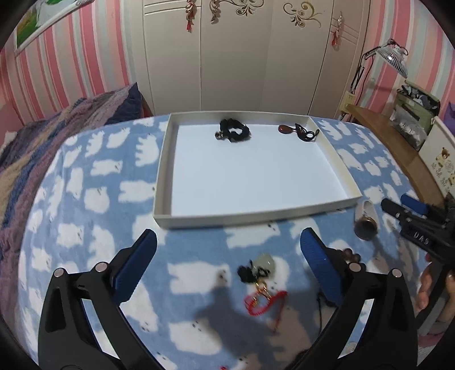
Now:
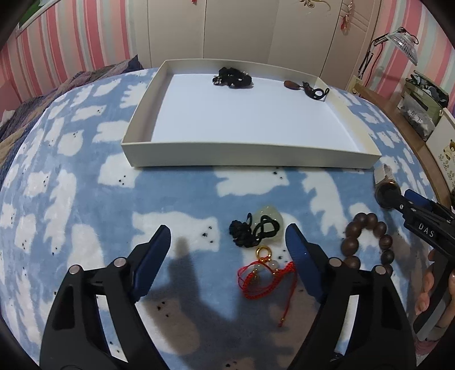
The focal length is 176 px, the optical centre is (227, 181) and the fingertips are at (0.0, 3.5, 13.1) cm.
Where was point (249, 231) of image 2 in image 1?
[250, 273]
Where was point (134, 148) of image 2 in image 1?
[163, 219]
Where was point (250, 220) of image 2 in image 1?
[251, 265]
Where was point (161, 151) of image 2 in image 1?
[184, 220]
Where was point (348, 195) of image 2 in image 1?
[329, 234]
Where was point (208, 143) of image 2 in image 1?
[220, 215]
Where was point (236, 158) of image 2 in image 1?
[240, 220]
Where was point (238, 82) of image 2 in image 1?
[238, 136]
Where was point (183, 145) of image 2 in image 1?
[201, 217]
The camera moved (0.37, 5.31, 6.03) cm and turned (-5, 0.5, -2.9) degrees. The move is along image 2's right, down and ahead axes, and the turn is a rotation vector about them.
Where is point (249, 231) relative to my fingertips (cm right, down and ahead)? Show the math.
Same point in image 1: (250, 273)
Lens distortion: too large to triangulate
Estimated depth: about 13.0 cm
Right of the camera = (x - centre x) * depth / focal length = (249 - 227) * 13.0 / 176 = 1.6 cm
Down from the camera = (y - centre y) * depth / focal length = (231 - 181) * 13.0 / 176 = 3.7 cm
From the fingertips = (right, down, depth) - fingertips = (1.6, 3.7, 13.0) - (0.0, 3.5, 13.1) = (1.6, 0.2, -0.1) cm
Between the fingers? yes
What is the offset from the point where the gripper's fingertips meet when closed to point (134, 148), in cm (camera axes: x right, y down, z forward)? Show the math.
Same point in image 1: (163, 219)
Lens distortion: too large to triangulate
Estimated depth: about 13.9 cm
Right of the camera: about -8.3 cm
Down from the camera: about -2.9 cm
From the fingertips = (right, down, depth) - fingertips = (-8.3, -2.9, 13.9) - (0.0, 3.5, 13.1) = (-8.3, -6.4, 0.8) cm
Between the fingers? no
